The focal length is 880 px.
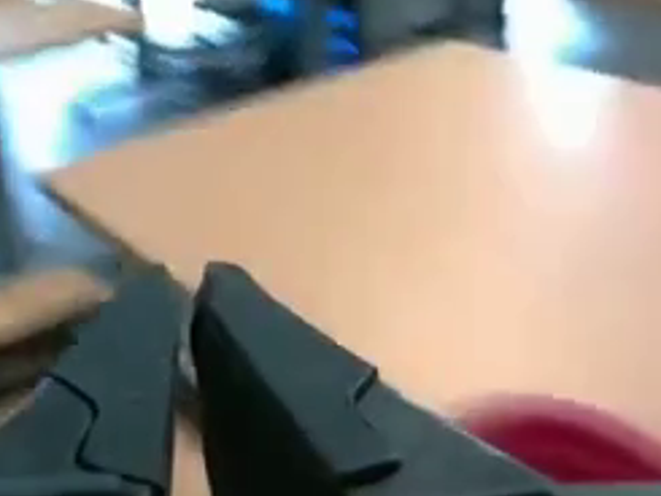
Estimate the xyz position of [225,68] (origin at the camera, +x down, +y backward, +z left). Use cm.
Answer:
(-87.0, -423.9, 51.1)

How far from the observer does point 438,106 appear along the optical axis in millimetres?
1214

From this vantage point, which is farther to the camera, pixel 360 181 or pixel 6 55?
pixel 6 55

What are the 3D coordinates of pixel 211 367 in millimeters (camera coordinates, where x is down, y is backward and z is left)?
(12, -91, 12)

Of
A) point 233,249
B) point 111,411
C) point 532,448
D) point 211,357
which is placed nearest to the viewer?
point 111,411

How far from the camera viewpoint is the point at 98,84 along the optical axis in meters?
4.10

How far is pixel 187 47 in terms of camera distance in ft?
14.03

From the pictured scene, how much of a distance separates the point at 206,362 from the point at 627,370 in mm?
668

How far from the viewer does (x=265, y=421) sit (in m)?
0.07

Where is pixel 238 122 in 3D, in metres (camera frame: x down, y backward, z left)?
(-0.166, -1.167, 0.123)

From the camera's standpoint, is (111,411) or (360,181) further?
(360,181)

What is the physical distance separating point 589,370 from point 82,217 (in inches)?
20.65

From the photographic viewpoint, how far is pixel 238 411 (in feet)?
0.27

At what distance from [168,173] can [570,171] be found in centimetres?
43.8

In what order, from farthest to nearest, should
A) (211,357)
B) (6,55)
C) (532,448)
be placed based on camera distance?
(6,55)
(532,448)
(211,357)

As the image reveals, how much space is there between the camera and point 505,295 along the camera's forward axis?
2.644 feet

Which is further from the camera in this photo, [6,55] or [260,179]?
[6,55]

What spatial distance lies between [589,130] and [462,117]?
14.4cm

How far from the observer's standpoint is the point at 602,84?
1273mm

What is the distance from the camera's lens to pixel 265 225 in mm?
916

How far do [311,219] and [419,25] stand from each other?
3.00 meters

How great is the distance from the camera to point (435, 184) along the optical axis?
3.285 feet

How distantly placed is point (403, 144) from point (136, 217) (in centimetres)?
35.1
